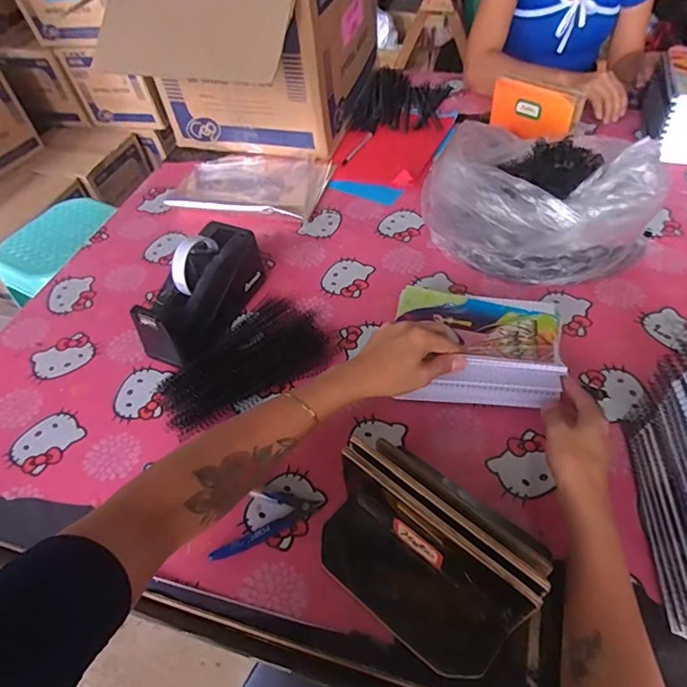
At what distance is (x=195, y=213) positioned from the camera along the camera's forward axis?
0.894m

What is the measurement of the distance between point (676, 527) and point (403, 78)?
3.555 ft

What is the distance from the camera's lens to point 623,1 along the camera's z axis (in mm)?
1145

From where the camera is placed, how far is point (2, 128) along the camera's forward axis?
1988mm

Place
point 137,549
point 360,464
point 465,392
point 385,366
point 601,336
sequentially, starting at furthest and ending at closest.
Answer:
point 601,336 → point 465,392 → point 385,366 → point 360,464 → point 137,549

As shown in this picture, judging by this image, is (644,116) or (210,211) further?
(644,116)

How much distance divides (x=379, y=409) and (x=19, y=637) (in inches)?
15.71

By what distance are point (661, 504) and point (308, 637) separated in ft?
1.209

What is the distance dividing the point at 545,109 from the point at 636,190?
1.210ft

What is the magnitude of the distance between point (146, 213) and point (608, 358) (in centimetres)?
81.9

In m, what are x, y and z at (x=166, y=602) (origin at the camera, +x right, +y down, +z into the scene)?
(-0.176, 0.260, 0.476)

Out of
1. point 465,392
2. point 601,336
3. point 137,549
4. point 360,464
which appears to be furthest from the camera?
point 601,336

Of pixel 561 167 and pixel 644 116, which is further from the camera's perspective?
pixel 644 116

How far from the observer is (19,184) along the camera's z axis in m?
2.071

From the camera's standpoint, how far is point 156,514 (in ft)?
1.265

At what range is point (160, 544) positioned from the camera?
14.89 inches

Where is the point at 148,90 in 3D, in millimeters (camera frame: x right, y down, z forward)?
(-792, -1027, 2075)

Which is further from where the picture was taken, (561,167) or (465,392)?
(561,167)

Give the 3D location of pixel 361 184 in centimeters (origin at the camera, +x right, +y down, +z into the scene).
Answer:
(3.6, -29.3, 91.8)

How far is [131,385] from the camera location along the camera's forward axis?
659mm

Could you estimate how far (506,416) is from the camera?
22.60 inches

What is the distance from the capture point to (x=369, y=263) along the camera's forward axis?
30.63 inches

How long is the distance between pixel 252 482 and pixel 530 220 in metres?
0.477
